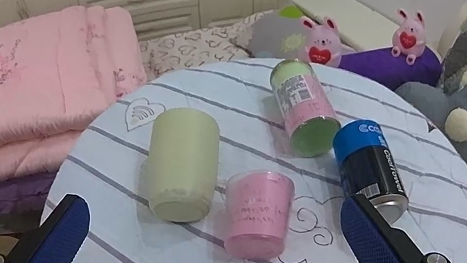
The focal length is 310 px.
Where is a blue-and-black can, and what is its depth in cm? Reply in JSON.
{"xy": [366, 164], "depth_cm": 27.8}
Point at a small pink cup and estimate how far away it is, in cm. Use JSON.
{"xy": [259, 199], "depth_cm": 25.8}
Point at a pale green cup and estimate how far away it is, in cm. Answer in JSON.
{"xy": [182, 162], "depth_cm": 29.5}
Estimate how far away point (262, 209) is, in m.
0.25
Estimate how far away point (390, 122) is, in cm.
39.9
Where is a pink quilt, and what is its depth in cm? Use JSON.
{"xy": [15, 97], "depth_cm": 77.5}
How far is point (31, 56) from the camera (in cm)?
99.0
